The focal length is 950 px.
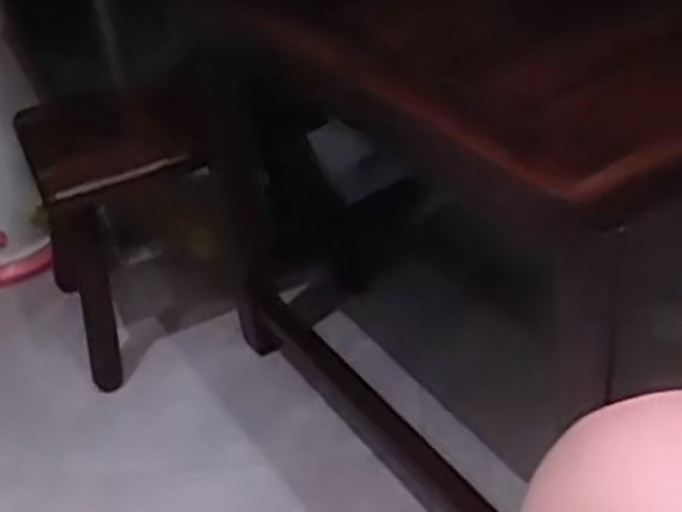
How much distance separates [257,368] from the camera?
1.077 meters

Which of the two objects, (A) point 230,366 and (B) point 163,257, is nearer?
(A) point 230,366

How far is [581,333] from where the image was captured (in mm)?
1015

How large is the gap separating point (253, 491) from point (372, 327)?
263 mm

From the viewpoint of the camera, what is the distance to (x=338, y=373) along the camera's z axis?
2.999ft

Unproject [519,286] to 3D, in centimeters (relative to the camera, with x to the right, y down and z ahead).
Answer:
(19.1, 3.2, 101.4)

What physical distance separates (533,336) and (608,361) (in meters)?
0.086

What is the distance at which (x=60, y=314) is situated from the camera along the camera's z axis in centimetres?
126.1

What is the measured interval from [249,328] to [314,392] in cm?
11.7

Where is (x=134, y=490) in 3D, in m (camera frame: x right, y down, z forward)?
(-0.203, 0.230, 0.929)

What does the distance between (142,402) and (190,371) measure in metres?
0.065

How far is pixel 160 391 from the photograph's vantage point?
108.1 centimetres

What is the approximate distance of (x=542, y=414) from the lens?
1.083 meters

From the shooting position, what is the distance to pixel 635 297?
3.151ft

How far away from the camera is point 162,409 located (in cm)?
107.4

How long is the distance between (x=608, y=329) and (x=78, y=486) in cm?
56.5

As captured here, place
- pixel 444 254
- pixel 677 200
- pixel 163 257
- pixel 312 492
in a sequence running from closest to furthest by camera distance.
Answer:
pixel 677 200
pixel 312 492
pixel 444 254
pixel 163 257

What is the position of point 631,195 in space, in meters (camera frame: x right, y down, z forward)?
(0.150, -0.031, 0.492)

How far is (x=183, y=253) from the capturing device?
121.7 centimetres

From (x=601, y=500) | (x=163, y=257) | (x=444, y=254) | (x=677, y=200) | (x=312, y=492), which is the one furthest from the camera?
(x=163, y=257)

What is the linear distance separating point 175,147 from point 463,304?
368 mm

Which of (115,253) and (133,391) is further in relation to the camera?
(115,253)

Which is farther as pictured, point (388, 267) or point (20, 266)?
point (20, 266)
